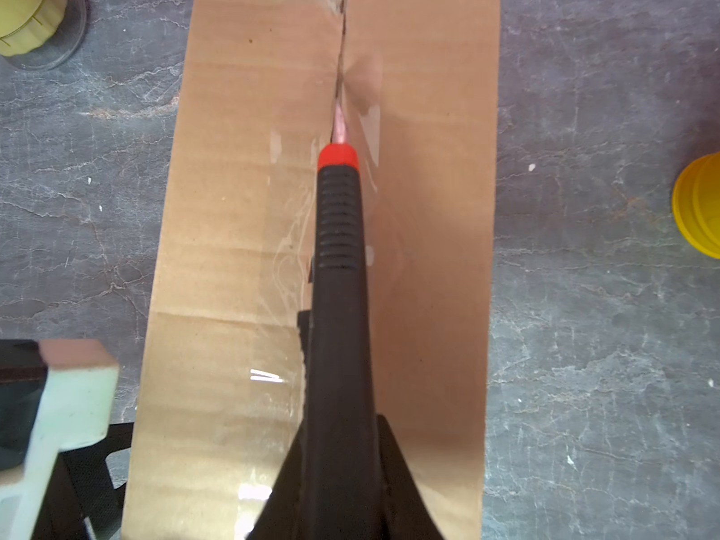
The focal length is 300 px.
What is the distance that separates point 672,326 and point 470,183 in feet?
0.980

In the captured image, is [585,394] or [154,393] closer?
[154,393]

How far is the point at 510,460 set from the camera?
0.916ft

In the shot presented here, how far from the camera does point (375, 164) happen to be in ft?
0.395

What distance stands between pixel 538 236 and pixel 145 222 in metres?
0.372

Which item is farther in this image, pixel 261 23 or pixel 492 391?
pixel 492 391

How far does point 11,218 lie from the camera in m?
0.273

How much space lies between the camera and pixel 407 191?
12.1 centimetres

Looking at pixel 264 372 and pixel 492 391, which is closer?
pixel 264 372

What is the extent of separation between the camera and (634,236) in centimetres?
29.5

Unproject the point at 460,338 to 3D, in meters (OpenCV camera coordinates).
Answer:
(0.037, 0.024, 0.118)

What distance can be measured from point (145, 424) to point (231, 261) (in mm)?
67

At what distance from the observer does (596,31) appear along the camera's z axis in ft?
1.005

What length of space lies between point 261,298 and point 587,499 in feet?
1.096

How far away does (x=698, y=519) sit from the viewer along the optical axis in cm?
28.3

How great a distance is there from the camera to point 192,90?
0.120m

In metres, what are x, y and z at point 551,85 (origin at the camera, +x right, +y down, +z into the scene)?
(0.183, -0.166, 0.301)

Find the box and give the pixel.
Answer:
(230, 234)

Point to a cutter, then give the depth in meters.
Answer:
[339, 242], 0.073 meters
